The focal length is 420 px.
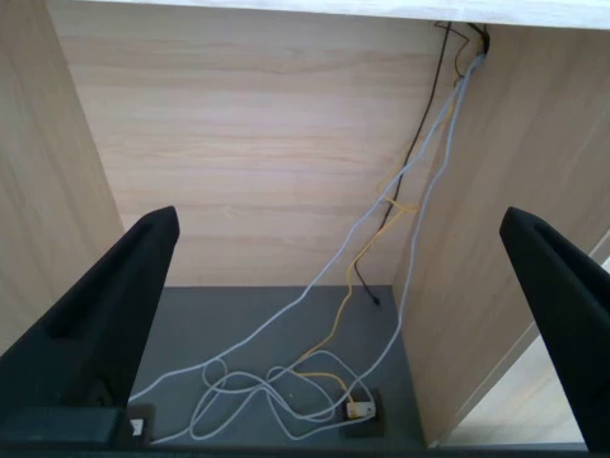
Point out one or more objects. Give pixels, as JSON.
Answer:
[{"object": "cables", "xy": [286, 395]}]

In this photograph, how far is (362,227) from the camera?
1062mm

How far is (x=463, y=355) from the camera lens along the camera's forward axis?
0.798 metres

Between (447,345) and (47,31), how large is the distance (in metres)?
0.904

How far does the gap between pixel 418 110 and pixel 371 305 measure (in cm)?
54.8

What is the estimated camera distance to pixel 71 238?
0.775m

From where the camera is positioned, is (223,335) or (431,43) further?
(223,335)

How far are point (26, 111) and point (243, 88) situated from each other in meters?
0.348

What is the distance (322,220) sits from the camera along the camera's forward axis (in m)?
1.045

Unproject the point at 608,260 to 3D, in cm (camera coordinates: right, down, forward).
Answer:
(33.8, 3.5, 47.6)

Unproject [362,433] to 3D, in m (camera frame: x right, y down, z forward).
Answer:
(0.132, 0.470, 0.975)

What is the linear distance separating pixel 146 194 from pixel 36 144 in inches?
11.89

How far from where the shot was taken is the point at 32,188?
2.171 feet

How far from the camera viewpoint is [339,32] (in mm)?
749

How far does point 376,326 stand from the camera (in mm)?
1133

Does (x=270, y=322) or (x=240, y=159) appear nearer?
(x=240, y=159)

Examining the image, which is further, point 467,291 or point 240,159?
point 240,159

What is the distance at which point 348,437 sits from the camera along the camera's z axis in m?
0.975
